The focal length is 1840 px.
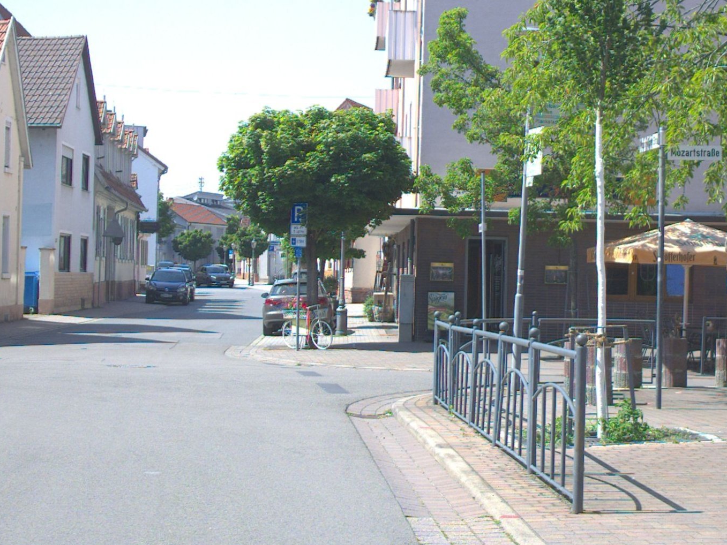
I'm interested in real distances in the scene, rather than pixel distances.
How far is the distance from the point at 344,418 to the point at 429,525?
898 centimetres

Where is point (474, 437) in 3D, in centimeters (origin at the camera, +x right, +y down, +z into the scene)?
(96, 143, 1596)

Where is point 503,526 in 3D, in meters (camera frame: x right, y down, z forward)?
(0.81, 1.46, 10.62)

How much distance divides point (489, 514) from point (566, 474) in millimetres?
1990

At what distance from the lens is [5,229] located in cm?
4687

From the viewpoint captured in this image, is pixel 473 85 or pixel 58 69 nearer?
pixel 473 85

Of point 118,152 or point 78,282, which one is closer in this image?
point 78,282

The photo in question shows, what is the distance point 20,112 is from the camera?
47.9 metres

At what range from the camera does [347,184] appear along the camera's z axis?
3722 centimetres

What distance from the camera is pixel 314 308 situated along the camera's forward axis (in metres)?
38.5

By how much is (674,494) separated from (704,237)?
2233cm

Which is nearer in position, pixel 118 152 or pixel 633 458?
pixel 633 458

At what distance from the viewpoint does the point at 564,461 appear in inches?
547

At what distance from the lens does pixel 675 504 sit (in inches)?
443

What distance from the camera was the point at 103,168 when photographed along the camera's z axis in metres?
64.8

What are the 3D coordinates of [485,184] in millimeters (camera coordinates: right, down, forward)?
(2261, -1629, 34182)

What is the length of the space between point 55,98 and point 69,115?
1689 millimetres

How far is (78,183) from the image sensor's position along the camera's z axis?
58042 millimetres

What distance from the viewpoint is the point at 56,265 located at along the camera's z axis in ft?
188

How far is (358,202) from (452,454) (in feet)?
75.6

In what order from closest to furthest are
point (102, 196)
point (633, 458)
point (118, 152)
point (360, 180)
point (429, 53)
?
point (633, 458), point (360, 180), point (429, 53), point (102, 196), point (118, 152)

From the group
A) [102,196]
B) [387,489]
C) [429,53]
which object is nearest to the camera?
[387,489]

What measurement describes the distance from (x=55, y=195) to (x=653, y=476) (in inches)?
1820
